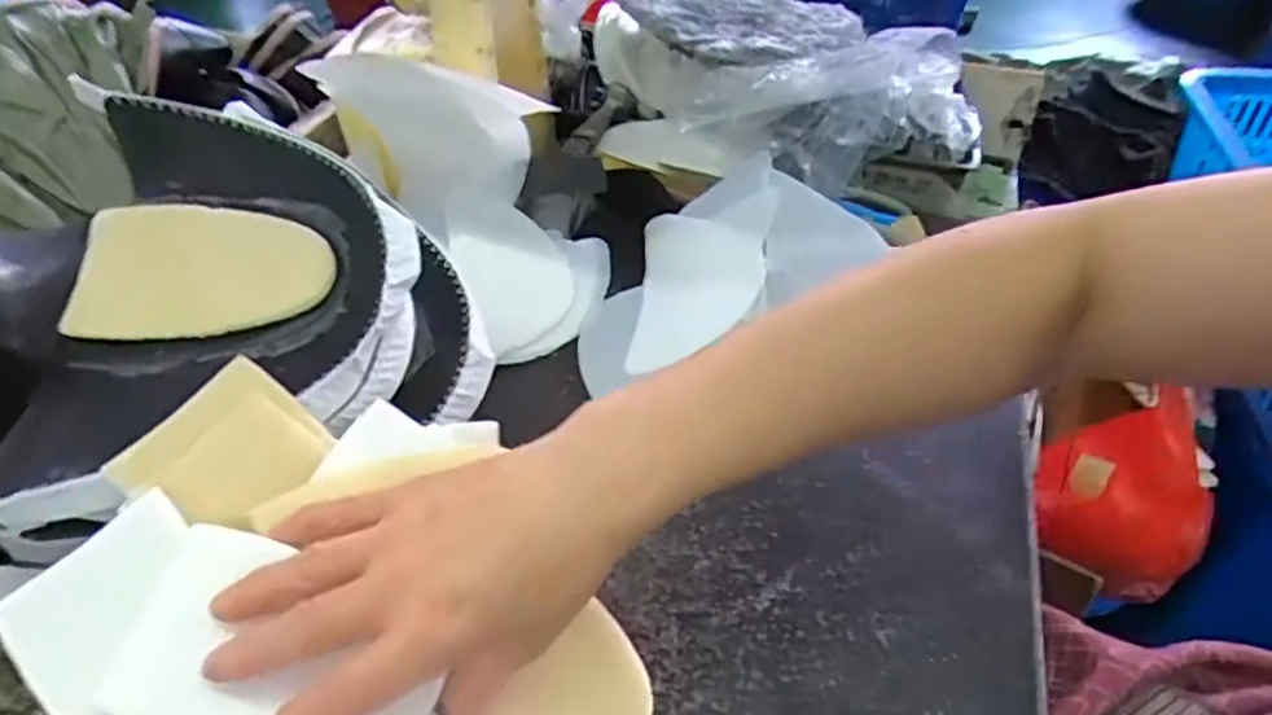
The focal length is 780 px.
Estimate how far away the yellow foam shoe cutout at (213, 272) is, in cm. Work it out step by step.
Edge pixels: (76, 274), (337, 274)
True size ≈ 12.0 cm
Size in pixels = 337 - 76 = 261 px
Distance = focal length × true size / size in pixels = 780 × 12.0 / 261 = 35.9 cm
